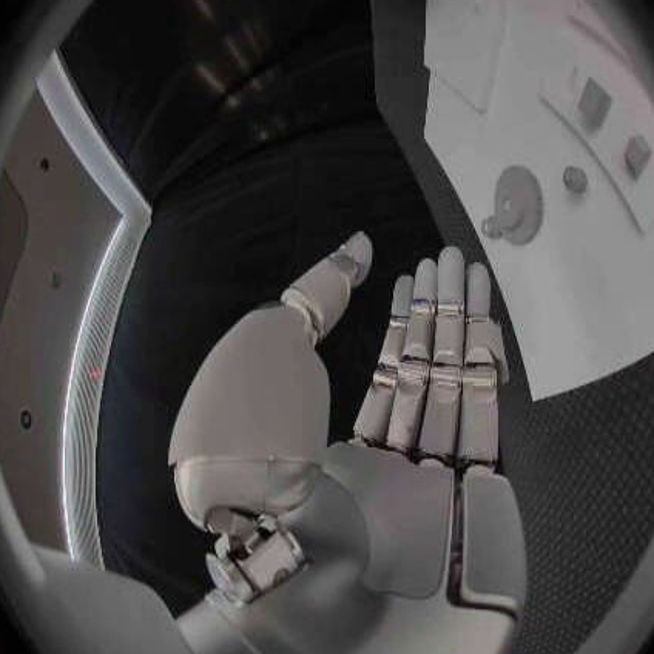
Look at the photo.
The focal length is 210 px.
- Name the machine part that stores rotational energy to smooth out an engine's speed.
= A flywheel
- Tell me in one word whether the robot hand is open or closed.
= Open
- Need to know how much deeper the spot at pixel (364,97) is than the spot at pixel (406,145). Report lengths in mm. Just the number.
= 537
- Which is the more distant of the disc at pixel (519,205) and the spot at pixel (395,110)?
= spot at pixel (395,110)
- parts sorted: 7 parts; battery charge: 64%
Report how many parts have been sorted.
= 7 parts have been sorted.
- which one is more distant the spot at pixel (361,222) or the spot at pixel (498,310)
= spot at pixel (361,222)
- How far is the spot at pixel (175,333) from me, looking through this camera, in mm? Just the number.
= 870
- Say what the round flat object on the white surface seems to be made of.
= It looks like plain matte plastic or wood, though the greyish image makes it hard to be certain.
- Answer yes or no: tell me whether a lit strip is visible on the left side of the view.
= Yes, there's a glowing strip.
